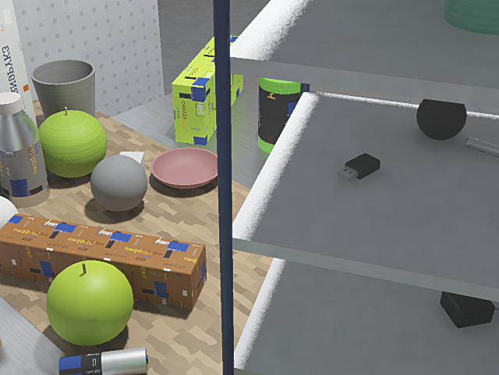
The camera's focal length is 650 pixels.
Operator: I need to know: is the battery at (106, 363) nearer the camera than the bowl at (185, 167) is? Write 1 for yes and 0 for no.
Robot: 1
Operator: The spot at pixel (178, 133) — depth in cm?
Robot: 86.3 cm
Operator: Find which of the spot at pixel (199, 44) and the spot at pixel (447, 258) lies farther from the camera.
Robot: The spot at pixel (199, 44)
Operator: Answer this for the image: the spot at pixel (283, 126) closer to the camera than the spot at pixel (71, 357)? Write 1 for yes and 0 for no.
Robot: 0
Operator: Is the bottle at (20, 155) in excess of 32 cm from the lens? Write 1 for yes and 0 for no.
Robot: 1
